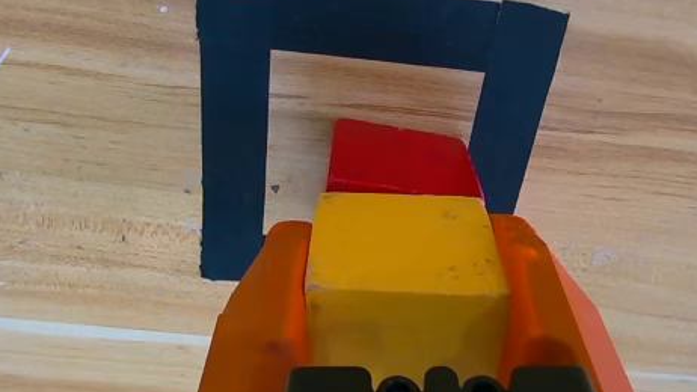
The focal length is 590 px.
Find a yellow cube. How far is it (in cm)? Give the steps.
Position in the image: (406, 290)
Endpoints: (305, 289), (507, 289)
Apparent size = 507 - 305 = 202 px
Actual size: about 4.0 cm
Depth = focal length * actual size / apparent size = 590 * 4.0 / 202 = 11.7 cm
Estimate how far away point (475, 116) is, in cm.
17.9
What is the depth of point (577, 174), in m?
0.189
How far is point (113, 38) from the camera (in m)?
0.166
